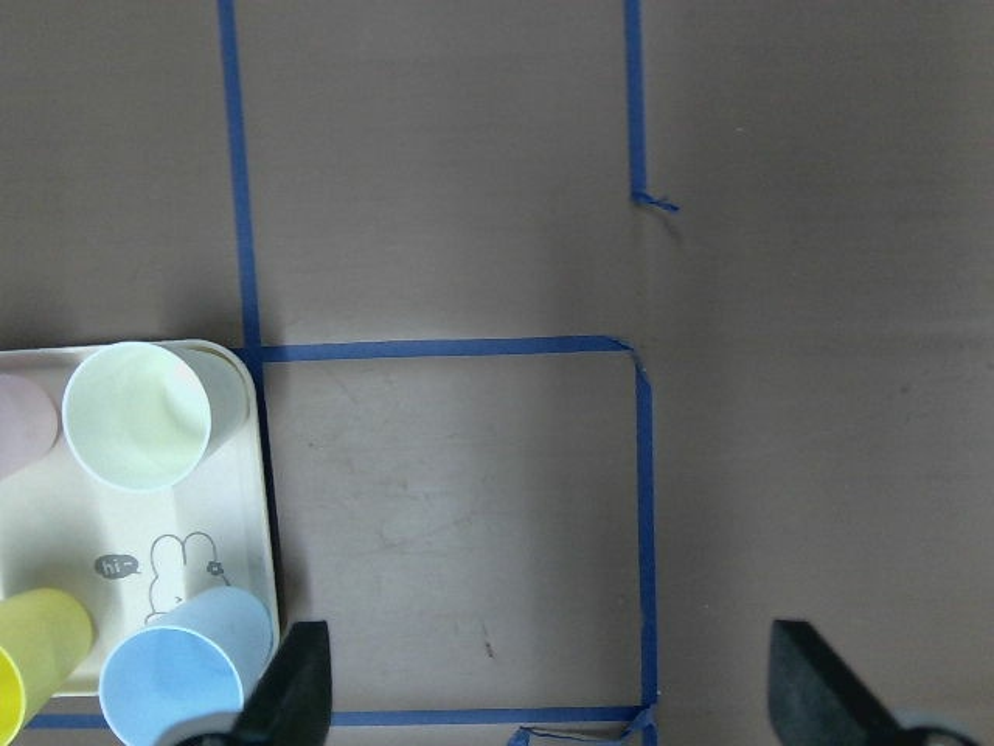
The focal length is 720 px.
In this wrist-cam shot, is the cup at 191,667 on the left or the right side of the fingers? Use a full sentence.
With respect to the fingers, the cup at 191,667 is located on the left.
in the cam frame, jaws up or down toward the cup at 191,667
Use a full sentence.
Pointing the TCP at the cup at 191,667 means moving it in the image down.
